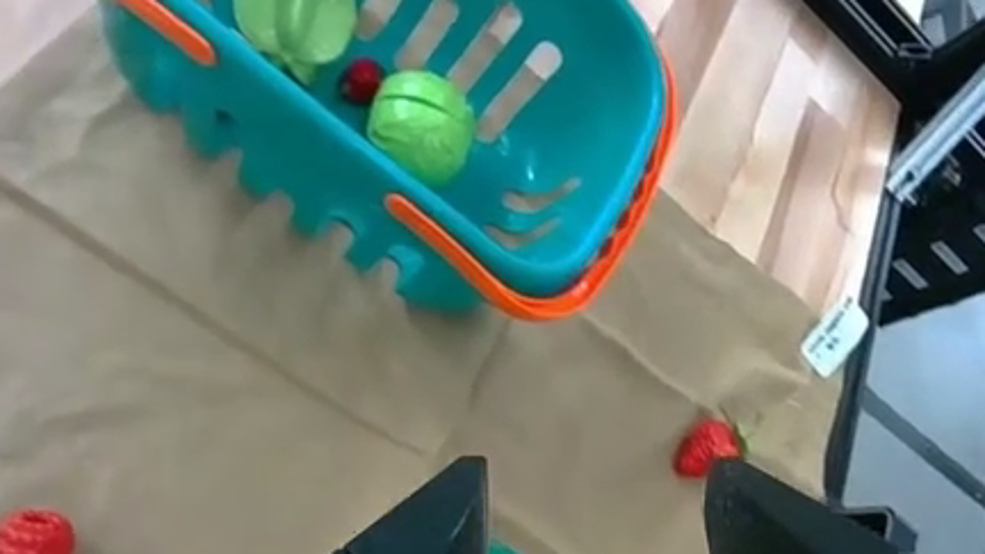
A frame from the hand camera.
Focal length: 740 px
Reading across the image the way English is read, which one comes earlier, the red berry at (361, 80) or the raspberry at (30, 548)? The raspberry
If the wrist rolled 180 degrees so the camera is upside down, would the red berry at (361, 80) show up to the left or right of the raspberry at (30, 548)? Left
